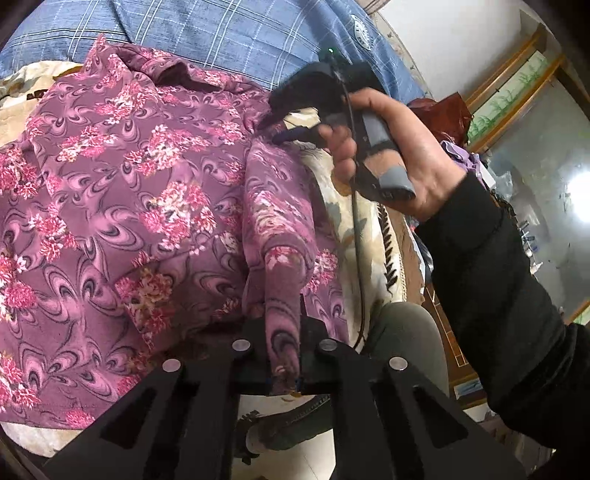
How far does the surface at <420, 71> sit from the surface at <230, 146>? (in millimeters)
Around 1391mm.
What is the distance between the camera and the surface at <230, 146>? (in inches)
It's 9.7in away.
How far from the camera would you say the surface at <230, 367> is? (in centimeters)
Somewhere near 6.7cm.
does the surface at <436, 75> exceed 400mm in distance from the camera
Yes
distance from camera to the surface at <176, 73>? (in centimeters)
Its depth is about 24.8cm.
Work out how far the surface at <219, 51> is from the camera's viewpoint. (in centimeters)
Approximately 29.8cm.
